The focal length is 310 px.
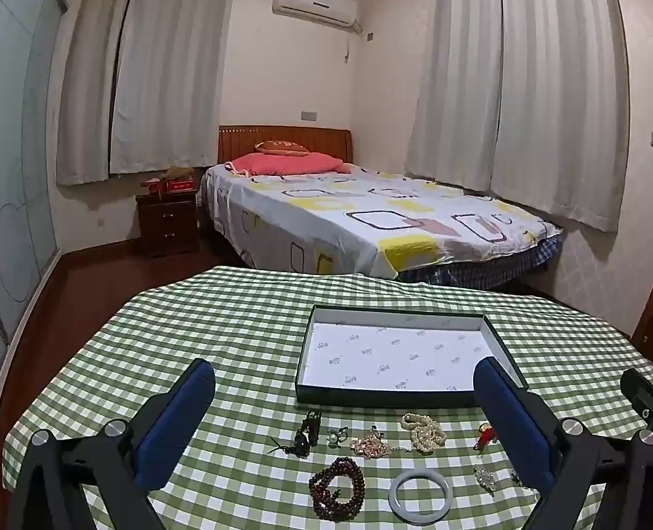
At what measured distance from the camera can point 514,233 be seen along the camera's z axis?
130.1 centimetres

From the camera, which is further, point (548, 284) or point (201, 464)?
point (548, 284)

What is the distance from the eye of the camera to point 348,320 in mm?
571

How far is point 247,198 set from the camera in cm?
160.3

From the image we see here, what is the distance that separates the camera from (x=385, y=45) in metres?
2.437

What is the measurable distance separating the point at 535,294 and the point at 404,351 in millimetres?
1740

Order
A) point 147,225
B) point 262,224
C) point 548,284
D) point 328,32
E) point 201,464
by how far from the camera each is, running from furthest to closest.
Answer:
point 328,32 → point 147,225 → point 548,284 → point 262,224 → point 201,464

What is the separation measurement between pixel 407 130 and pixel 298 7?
160.2cm

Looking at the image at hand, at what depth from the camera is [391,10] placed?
2.245 meters

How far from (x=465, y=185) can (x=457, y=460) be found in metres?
2.022

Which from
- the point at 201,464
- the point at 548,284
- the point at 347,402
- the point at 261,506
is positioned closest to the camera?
the point at 261,506

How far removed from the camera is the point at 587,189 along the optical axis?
4.160ft

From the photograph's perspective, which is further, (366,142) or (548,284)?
(366,142)

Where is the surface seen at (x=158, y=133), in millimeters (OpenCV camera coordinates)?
(-1330, -1038, 2057)

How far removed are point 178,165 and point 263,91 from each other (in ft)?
3.344

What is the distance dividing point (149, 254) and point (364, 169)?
2071 mm

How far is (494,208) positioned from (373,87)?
1890mm

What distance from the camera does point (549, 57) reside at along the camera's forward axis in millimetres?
1205

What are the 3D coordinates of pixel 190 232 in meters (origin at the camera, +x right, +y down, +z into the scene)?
(-1.034, -0.252, 2.214)

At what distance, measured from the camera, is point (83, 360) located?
1.315 feet

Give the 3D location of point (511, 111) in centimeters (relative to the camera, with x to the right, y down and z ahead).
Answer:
(116.6, -99.7, 157.3)

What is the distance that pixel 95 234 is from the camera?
6.821 feet

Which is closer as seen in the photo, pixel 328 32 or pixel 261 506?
pixel 261 506
